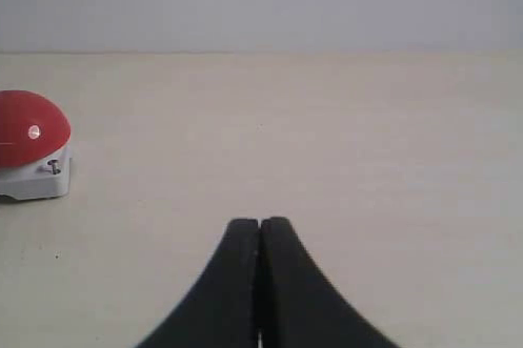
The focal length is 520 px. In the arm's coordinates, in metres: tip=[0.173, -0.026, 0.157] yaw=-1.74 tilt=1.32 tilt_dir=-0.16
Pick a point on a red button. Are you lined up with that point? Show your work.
Red button: at (11, 129)
Where the gripper would land if lowered vertically: below the image
Gap right in the image ~ -0.181 m
Gap up in the image ~ 0.235 m
Image right, in the arm's axes = (cos(yaw), sin(yaw)) = (cos(-1.74), sin(-1.74)) = (-0.168, -0.986)
Image up, in the arm's axes = (-sin(yaw), cos(yaw)) = (0.986, -0.168)
Move = gap right * image right + gap up * image up = -0.181 * (-0.168, -0.986) + 0.235 * (0.986, -0.168) = (0.262, 0.139) m
New position = tip + move = (0.173, -0.026) + (0.262, 0.139) = (0.435, 0.113) m
Distance to move = sqrt(0.262**2 + 0.139**2) = 0.297 m
Lined up (within 0.02 m)? 0.297 >= 0.02, so no
